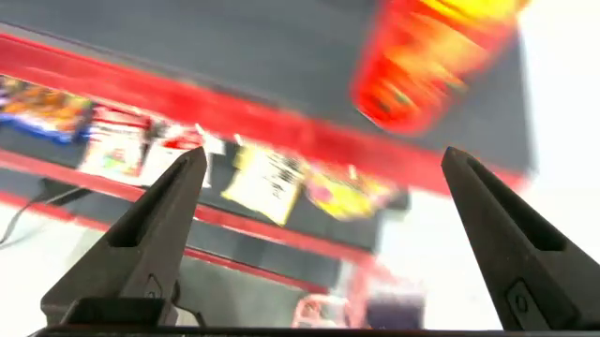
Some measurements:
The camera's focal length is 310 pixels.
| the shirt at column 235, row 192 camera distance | Not in view. |
| packets (x, y) | column 273, row 183 |
| depth of the shelf at column 188, row 94 | 25.5 centimetres. |
| closer to viewer the spot at pixel column 132, row 38 vs the spot at pixel column 251, row 258 | The spot at pixel column 132, row 38. |
